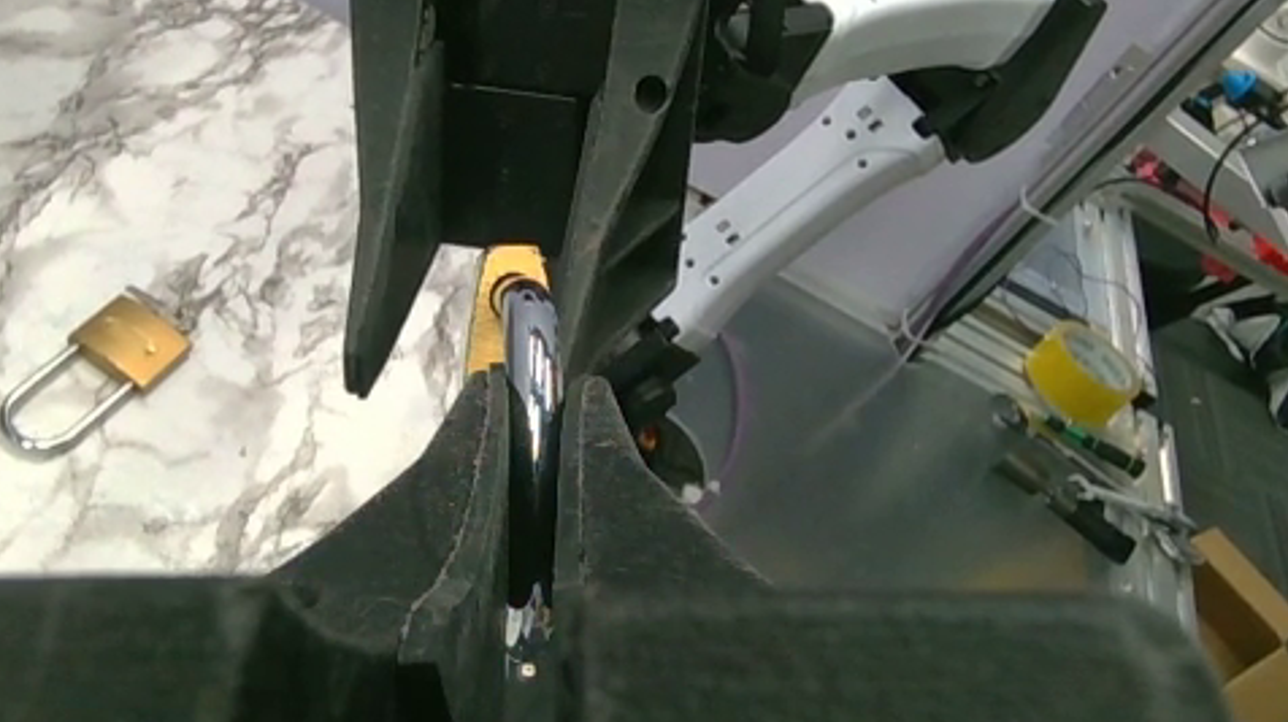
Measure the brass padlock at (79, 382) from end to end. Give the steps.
True size ≈ 11.5 cm
Opposite edges: (9, 436), (171, 314)
Apparent size = √((171 - 9)² + (436 - 314)²) = 203 px
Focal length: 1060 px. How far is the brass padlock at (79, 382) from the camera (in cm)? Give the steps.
Depth = focal length · true size / apparent size = 1060 · 11.5 / 203 = 60.0 cm
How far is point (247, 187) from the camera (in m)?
0.782
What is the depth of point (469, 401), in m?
0.131
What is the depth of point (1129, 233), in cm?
127.4
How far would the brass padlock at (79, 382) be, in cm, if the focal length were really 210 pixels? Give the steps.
Depth = focal length · true size / apparent size = 210 · 11.5 / 203 = 11.9 cm
